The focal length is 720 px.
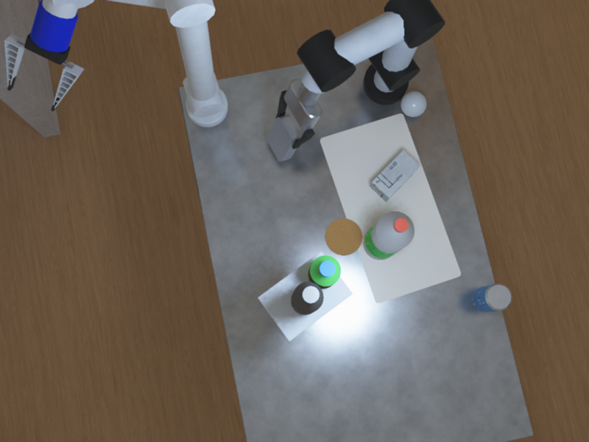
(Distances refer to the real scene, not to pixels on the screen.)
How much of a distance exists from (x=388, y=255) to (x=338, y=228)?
6.60 inches

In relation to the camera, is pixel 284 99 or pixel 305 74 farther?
pixel 284 99

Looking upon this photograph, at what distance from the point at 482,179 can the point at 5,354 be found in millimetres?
1957

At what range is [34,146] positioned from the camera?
9.245 feet

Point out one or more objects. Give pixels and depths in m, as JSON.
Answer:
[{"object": "ball", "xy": [413, 104], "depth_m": 1.856}, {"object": "tray", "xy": [283, 137], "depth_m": 1.787}]

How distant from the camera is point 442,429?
1.792 m

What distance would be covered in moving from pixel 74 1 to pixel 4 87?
1.058 meters

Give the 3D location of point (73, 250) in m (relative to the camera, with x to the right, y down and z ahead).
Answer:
(-0.851, 0.115, 2.758)

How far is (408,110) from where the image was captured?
1.868 meters

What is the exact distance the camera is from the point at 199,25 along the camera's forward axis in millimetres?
1349

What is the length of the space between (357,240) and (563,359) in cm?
134.1

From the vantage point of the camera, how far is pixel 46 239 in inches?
108.73

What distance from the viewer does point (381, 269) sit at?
6.070ft

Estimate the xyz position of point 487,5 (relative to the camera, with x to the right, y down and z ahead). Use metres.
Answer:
(0.801, -0.893, 2.975)

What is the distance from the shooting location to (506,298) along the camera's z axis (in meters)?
1.726

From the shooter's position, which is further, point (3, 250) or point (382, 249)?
point (3, 250)

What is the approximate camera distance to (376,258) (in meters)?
1.828

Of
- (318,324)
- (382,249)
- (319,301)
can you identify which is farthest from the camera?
(318,324)
